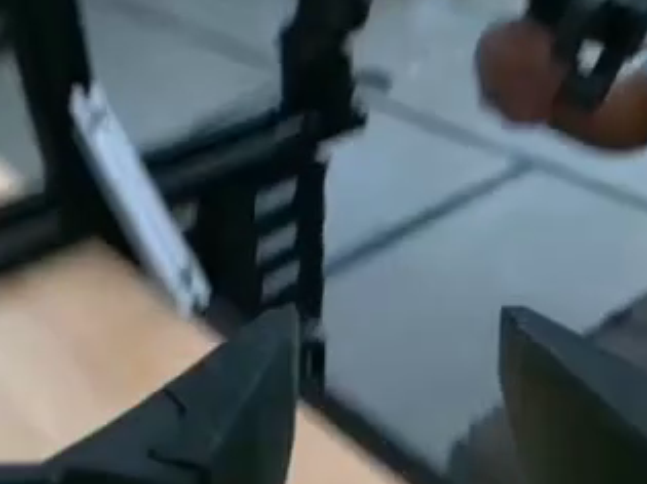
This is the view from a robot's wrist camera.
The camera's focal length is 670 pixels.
> what is distance of the point at column 348, row 320 to the camera
I need it in feet. Number only.
5.5
> How far away from the viewer does the point at column 551, row 232 sit, in feet? Number only.
6.5
> Which one is more distant from the lens: the point at column 592, row 27 or the point at column 440, row 138?
point at column 440, row 138
